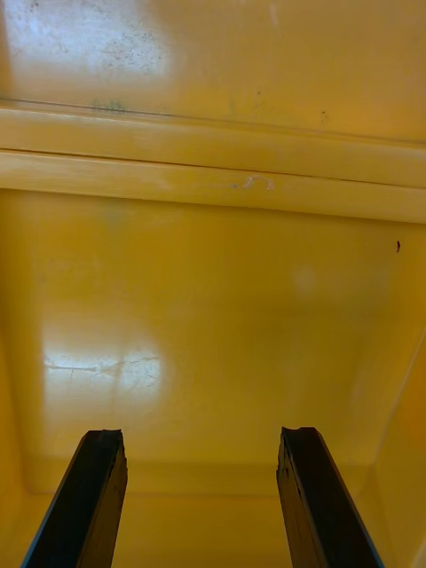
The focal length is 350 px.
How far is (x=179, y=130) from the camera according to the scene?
14.1 centimetres

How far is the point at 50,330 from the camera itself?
0.787ft

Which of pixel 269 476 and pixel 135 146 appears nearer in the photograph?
pixel 135 146

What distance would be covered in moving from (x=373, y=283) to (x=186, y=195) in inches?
6.13

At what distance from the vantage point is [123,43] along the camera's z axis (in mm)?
179

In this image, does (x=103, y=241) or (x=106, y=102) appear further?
(x=103, y=241)

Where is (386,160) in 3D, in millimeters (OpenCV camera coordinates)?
(77, -49, 146)

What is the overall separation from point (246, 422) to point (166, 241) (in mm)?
162

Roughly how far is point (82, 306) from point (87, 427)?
0.354 ft

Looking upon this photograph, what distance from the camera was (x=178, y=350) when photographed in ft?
0.820

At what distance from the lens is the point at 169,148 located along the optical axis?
0.143 metres

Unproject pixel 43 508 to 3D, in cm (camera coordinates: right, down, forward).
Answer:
(-13.4, 19.5, 28.8)

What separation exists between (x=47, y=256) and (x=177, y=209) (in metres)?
0.088

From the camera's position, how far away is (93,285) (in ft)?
0.749

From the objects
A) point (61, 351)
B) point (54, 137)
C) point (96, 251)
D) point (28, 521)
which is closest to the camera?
point (54, 137)

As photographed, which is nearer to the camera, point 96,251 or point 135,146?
point 135,146

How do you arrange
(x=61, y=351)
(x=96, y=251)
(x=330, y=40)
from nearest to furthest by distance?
(x=330, y=40), (x=96, y=251), (x=61, y=351)

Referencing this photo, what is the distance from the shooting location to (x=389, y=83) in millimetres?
191

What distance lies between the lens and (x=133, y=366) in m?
0.253

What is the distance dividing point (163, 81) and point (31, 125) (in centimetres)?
8.1

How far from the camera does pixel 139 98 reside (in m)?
0.189

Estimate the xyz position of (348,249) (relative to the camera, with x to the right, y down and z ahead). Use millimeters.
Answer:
(94, -17, 226)

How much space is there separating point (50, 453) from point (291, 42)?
0.335 metres
